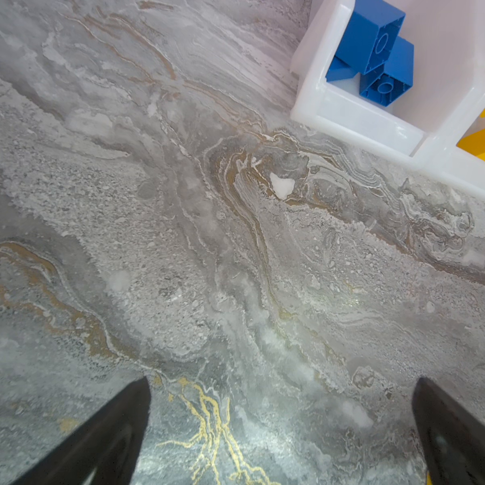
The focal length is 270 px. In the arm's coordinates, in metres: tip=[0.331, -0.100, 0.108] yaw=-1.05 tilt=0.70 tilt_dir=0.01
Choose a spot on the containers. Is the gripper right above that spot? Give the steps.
Containers: pixel (358, 121)
Spot straight below the gripper: (222, 338)
Offset right in the image ≈ 0.087 m
Offset up in the image ≈ 0.142 m
Image right, in the arm's axes = (cos(yaw), sin(yaw)) = (cos(-1.05), sin(-1.05)) = (0.498, -0.867)
Image up, in the arm's axes = (-sin(yaw), cos(yaw)) = (0.867, 0.498)
Move = offset right × image right + offset up × image up = 0.087 × (0.498, -0.867) + 0.142 × (0.867, 0.498) = (0.166, -0.005) m
New position = tip + move = (0.331, -0.100) + (0.166, -0.005) = (0.497, -0.105) m
Distance to move = √(0.166² + (-0.005)²) = 0.166 m
Lined up (within 0.02 m)? 0.166 ≥ 0.02, so no
